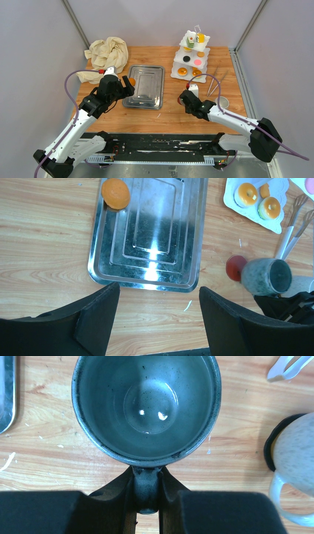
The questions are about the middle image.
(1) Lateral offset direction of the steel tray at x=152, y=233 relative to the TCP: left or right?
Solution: left
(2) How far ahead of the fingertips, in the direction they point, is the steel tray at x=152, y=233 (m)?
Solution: 0.22m
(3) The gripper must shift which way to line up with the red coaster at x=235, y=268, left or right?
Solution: right
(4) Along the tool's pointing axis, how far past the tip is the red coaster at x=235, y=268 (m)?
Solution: 0.22m
